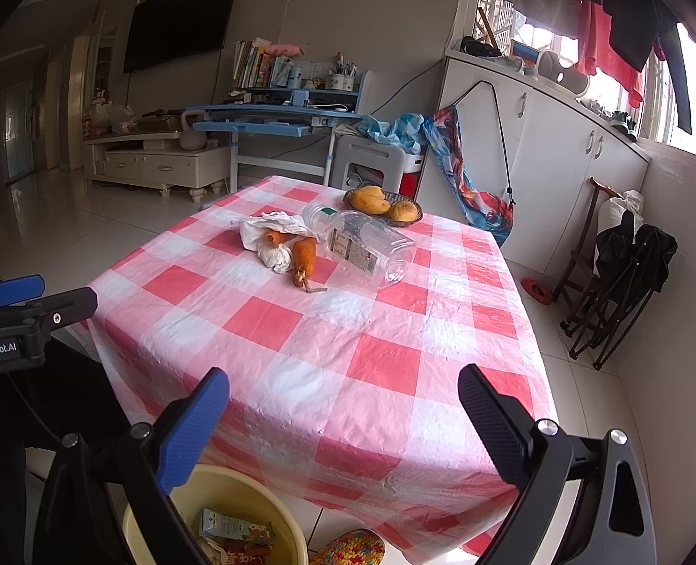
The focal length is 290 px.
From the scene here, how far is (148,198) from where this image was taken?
1.480 meters

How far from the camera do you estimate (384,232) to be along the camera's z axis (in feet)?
1.024

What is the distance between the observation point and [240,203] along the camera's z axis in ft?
1.480

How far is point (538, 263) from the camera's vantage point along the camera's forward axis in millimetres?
1251

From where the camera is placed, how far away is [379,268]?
29.7 cm

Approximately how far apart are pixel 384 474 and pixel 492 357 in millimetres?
151

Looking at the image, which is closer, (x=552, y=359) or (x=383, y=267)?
(x=383, y=267)

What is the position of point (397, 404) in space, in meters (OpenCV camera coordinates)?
(0.036, 0.088, 0.194)

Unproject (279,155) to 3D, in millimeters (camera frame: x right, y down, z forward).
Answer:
(-393, -743, 1527)

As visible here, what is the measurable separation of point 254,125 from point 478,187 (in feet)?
3.262

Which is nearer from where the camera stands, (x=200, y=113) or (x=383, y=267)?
(x=383, y=267)

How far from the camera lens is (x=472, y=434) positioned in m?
0.175

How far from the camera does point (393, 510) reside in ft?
0.796

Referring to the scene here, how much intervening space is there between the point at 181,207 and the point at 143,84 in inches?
55.47

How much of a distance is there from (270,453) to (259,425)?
0.058 metres

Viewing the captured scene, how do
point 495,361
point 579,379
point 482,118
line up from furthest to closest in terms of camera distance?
1. point 482,118
2. point 579,379
3. point 495,361

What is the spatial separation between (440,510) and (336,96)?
1.583 meters

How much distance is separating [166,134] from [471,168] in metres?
1.665

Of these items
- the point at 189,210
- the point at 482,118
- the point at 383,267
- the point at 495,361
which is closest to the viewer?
the point at 495,361

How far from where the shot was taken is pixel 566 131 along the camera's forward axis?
2.911 feet

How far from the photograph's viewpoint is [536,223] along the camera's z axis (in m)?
1.160

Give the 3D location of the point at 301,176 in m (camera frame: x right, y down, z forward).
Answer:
(-0.266, -0.609, 1.560)
